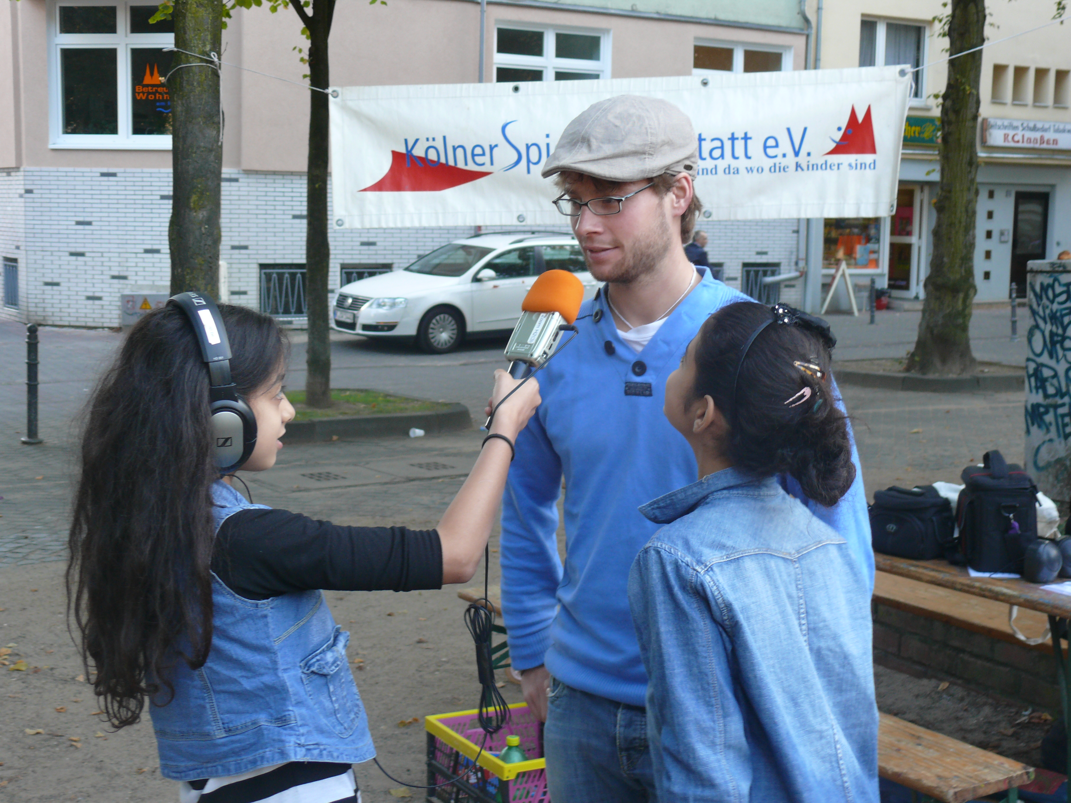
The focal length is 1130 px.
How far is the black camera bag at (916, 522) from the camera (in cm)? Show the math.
Edge pixels: (869, 522), (954, 522)
Real size ≈ 29.4 cm
Size in pixels = 954 − 869 = 85 px
Distance = focal length × real size ÷ size in pixels = 1130 × 29.4 ÷ 85 = 390.8 cm
